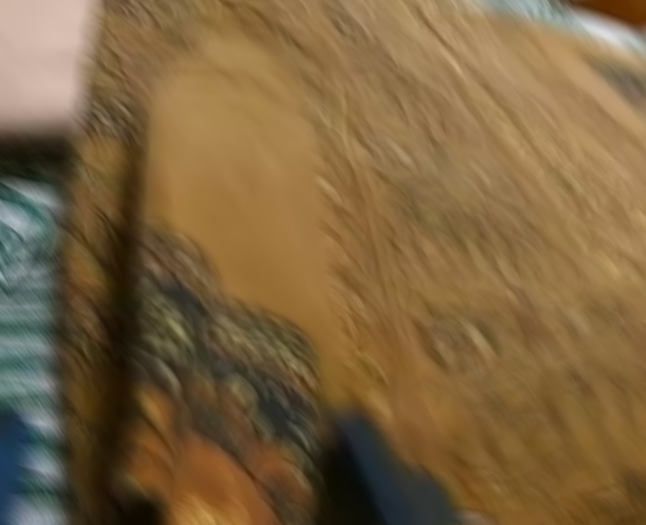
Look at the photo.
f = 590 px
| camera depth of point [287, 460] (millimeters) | 99 |
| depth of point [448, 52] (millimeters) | 279 |
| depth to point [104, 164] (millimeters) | 143 |
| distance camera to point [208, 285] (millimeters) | 109 |
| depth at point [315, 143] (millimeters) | 169 |
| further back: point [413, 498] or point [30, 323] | point [30, 323] |
